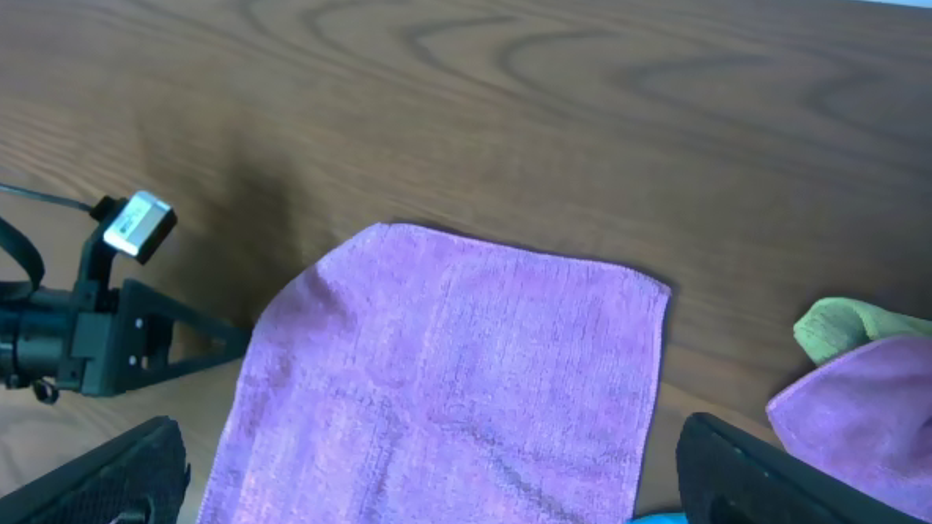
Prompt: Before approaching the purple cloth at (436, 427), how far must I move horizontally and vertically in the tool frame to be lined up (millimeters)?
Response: The gripper should go 8 mm right and 184 mm down.

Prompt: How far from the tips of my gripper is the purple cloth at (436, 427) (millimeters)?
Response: roughly 282 mm

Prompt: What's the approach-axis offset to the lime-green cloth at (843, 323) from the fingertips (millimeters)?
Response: About 203 mm along the axis.

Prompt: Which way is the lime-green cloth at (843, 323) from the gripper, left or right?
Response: From what I can see, right.

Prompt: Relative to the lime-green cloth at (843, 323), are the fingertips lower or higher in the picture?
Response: The fingertips are lower in the picture.

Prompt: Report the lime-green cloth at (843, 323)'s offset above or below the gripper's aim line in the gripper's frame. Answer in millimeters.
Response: It's 91 mm down in the gripper's frame.

